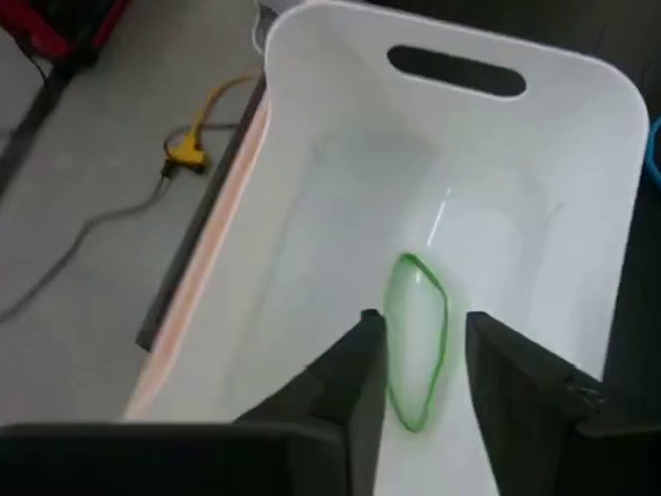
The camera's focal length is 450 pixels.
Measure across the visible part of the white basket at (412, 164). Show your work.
Physical span ≈ 13.4 cm
Opposite edges: (240, 199), (610, 315)
Span in the image = √((610 - 240)² + (315 - 199)²) = 388 px
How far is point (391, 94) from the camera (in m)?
0.192
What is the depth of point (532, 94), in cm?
17.1
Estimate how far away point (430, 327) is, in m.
0.208
